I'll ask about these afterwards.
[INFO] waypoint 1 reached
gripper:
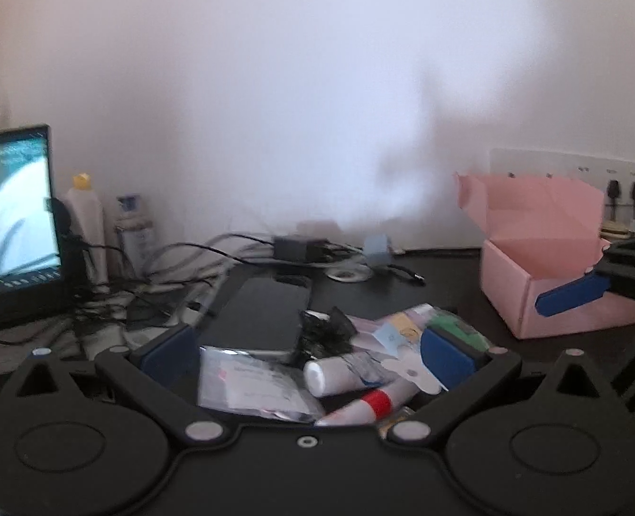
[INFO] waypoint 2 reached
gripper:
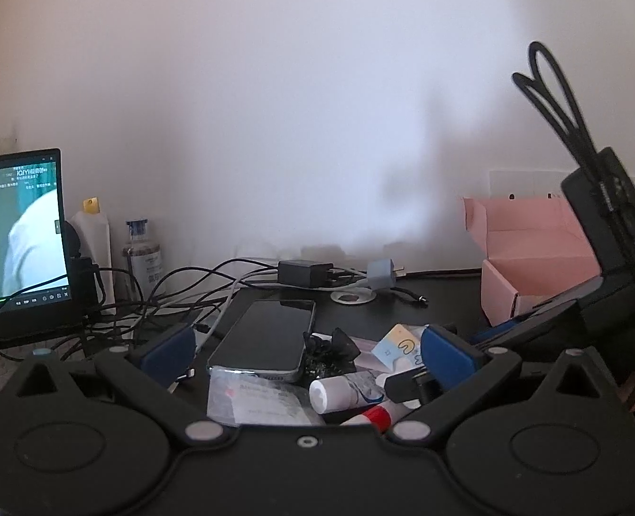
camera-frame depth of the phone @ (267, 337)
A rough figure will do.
13 inches
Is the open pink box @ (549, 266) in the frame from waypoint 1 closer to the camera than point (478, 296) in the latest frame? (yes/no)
yes
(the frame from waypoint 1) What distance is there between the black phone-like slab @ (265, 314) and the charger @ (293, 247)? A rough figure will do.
6 inches
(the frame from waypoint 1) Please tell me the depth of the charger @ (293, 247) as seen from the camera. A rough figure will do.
18 inches
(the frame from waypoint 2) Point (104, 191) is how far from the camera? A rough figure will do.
21 inches
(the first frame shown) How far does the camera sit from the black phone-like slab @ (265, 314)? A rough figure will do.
12 inches
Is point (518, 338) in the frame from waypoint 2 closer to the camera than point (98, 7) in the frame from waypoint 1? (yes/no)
yes
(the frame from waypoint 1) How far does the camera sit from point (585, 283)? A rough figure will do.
7 inches
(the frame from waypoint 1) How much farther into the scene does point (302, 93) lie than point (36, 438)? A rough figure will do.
17 inches
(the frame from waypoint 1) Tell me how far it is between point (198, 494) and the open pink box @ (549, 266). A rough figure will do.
17 inches
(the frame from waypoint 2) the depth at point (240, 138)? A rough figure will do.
20 inches
